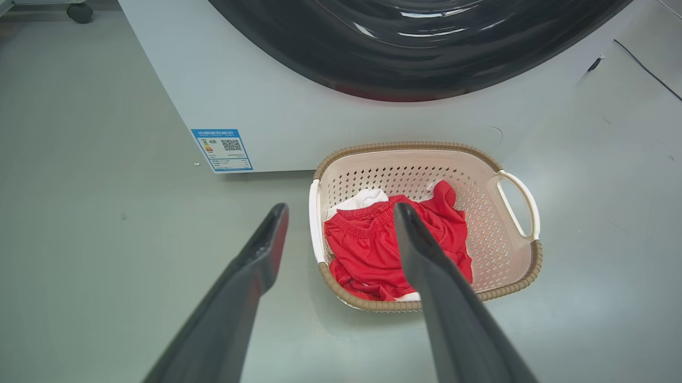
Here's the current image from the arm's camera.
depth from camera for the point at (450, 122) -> 17.4 in
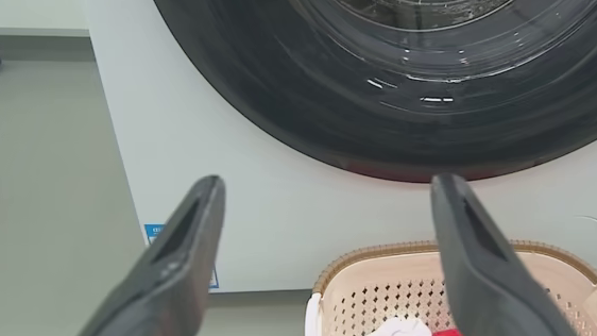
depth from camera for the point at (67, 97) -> 44.6 in
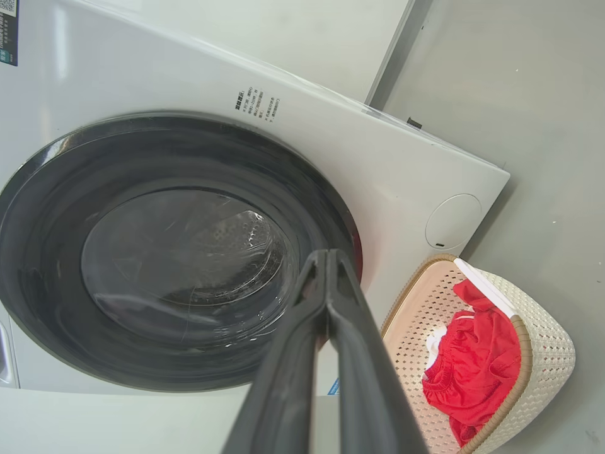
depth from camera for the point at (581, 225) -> 15.3 in
